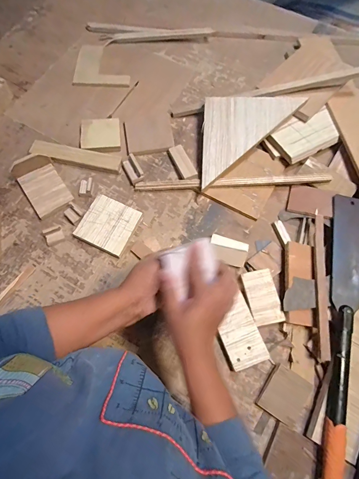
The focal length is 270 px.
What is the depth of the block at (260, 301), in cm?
56.1
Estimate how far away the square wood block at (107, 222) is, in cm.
61.3
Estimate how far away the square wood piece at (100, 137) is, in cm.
69.3
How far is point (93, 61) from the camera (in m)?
0.78
